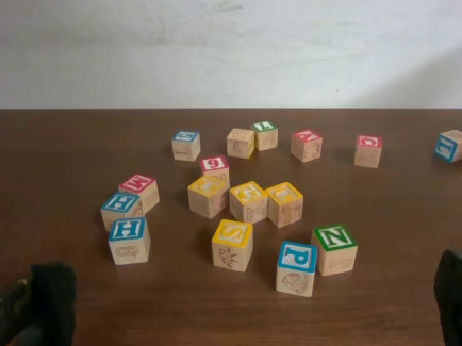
Q: If the picture were gradually cropped from its right side, which of the stray cube at pixel (297, 264) or the blue-faced cube at pixel (129, 233) would survive longer? Answer in JSON.
A: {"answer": "the blue-faced cube"}
Q: Which direction, left or right as seen by the camera, moves the blue-faced cube at pixel (129, 233) horizontally farther from the stray cube at pixel (297, 264)? Answer in JSON.
A: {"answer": "left"}
